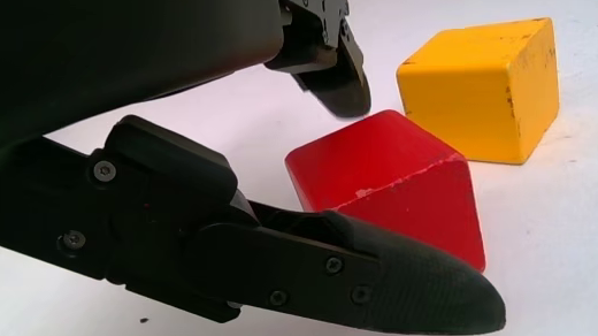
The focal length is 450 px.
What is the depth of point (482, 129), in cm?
17.7
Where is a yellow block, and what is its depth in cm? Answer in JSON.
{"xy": [480, 89], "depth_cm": 16.7}
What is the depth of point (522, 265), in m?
0.141
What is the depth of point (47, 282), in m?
0.254
